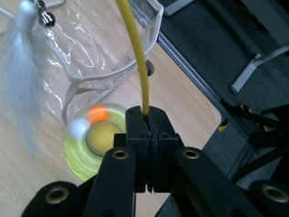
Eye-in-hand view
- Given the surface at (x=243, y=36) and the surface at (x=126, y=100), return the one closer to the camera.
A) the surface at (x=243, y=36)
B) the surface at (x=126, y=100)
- B
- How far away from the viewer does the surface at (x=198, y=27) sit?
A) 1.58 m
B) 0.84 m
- A
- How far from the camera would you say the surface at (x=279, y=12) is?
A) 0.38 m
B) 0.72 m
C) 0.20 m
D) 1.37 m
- D
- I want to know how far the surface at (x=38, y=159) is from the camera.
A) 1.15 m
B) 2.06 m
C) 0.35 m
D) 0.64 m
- C
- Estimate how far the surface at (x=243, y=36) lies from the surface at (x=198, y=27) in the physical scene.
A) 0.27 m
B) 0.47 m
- B
